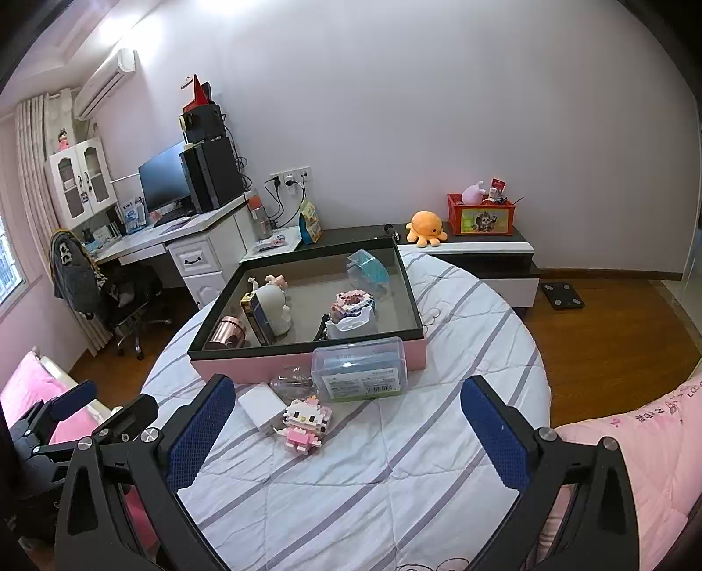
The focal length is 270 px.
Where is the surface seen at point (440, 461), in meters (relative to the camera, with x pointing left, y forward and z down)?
(-0.082, 0.194, 0.139)

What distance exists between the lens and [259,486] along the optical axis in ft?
0.650

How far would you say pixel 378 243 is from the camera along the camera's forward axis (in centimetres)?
44.9

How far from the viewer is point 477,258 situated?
3.681 ft

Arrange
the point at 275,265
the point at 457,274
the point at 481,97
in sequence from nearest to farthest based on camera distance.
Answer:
the point at 457,274, the point at 275,265, the point at 481,97

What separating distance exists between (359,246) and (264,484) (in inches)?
14.85

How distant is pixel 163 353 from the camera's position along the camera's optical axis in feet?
1.257

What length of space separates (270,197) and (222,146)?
43.7 centimetres

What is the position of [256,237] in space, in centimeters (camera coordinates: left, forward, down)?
(52.1, 150.2, -37.3)

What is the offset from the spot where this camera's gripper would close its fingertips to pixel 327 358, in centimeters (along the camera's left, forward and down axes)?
(1.9, 12.1, 1.7)

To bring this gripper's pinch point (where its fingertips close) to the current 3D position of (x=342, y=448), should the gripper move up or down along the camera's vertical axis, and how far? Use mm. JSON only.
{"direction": "down", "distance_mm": 100}

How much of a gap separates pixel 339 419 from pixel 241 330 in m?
0.187

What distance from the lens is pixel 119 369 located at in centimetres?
142.3

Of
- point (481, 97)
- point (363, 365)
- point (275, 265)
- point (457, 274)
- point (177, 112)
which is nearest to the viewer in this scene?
point (363, 365)

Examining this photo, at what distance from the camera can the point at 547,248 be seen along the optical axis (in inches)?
52.90

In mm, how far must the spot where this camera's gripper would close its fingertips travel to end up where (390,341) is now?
128

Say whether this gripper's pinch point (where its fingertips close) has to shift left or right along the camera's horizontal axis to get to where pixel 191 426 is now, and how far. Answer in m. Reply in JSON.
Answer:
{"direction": "left", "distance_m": 0.051}

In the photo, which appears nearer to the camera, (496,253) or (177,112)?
(496,253)

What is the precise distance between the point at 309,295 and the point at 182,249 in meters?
1.060

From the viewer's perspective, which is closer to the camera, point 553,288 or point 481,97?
point 481,97

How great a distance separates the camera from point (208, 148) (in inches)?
42.36

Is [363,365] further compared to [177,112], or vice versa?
[177,112]

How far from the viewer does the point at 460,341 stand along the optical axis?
30.4cm

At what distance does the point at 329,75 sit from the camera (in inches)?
40.65

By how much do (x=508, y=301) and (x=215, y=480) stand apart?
1383 mm

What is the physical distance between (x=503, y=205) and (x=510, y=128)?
47.2 centimetres

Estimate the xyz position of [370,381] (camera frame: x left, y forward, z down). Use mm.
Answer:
(-23, 250, 77)
